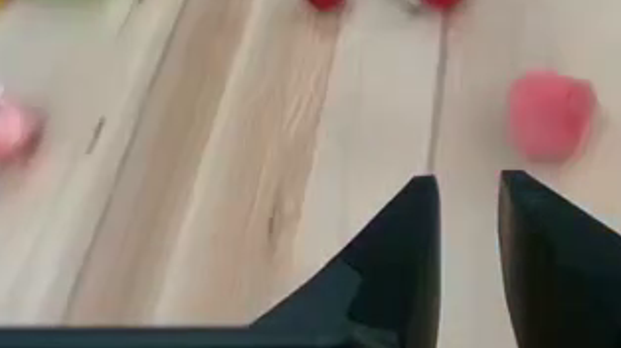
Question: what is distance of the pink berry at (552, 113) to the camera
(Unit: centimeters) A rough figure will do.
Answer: about 22 cm

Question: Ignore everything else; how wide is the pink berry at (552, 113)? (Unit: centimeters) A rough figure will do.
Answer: about 3 cm

